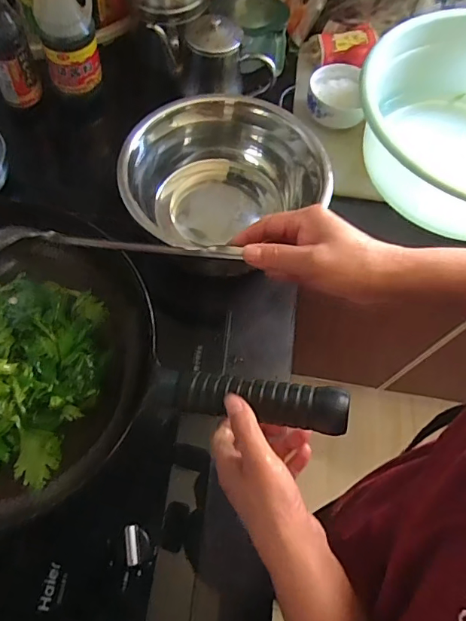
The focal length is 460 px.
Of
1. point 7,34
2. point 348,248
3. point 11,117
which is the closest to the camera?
point 348,248

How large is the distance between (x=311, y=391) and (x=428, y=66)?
2.115 feet

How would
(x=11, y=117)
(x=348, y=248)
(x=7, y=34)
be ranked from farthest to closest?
(x=11, y=117), (x=7, y=34), (x=348, y=248)

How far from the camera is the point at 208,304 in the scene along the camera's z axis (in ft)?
2.18

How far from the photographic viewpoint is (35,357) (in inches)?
18.29

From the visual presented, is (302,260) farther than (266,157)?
No

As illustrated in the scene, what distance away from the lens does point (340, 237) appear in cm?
36.1

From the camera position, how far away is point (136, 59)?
2.645 feet

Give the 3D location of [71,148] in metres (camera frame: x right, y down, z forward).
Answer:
(-0.298, -0.297, 0.831)

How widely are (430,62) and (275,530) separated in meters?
0.75

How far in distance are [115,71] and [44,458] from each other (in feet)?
2.24

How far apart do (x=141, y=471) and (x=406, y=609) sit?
1.646 ft

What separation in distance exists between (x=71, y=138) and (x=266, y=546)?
2.533ft

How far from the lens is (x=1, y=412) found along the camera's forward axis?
0.43 meters

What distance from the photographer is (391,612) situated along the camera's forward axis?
25.2cm

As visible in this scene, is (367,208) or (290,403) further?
(367,208)

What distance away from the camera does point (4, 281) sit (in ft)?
1.65

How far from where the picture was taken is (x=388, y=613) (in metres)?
0.26

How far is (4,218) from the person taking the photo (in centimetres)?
67.2

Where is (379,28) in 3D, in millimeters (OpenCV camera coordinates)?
(263, -512, 888)

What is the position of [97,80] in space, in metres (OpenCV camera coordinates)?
(-0.229, -0.385, 0.764)

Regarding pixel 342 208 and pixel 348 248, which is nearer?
pixel 348 248

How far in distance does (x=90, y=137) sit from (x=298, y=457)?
0.70 m
